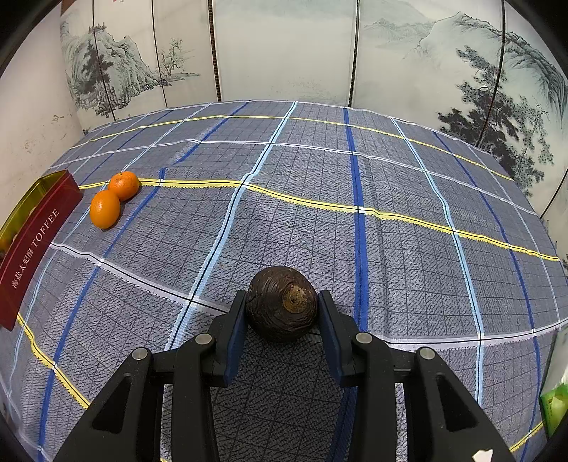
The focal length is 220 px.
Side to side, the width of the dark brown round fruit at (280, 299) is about 3.4cm.
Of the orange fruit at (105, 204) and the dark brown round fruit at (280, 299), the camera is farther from the orange fruit.
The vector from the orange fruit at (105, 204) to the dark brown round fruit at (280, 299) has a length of 18.7cm.
